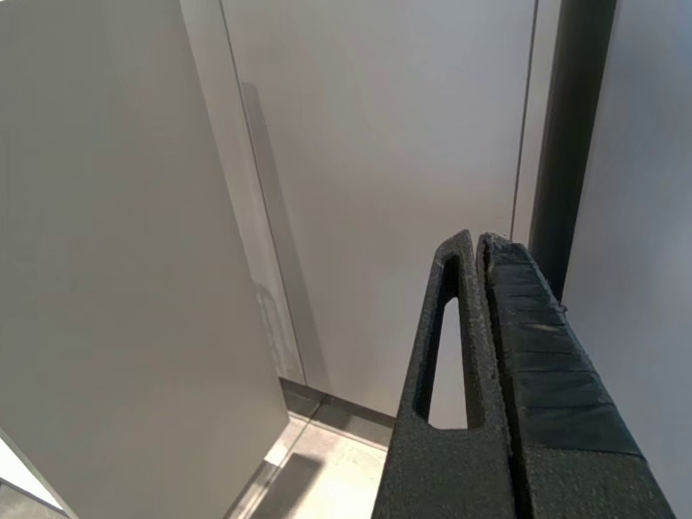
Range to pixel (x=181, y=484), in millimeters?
Pixel (x=181, y=484) appears at a camera distance of 732 mm.
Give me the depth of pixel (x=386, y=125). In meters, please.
From where the picture was taken, pixel (x=386, y=125) is about 0.566 m away.
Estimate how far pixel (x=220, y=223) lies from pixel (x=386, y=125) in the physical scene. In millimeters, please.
The real-world distance between pixel (x=386, y=125) and pixel (x=220, y=223) is approximately 223 mm.
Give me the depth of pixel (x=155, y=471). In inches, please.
Pixel (x=155, y=471) appears at a camera distance of 26.9 in.
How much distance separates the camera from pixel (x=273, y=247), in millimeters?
The estimated depth of pixel (x=273, y=247) from the camera is 782 mm.
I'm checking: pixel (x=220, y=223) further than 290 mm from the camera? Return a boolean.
True
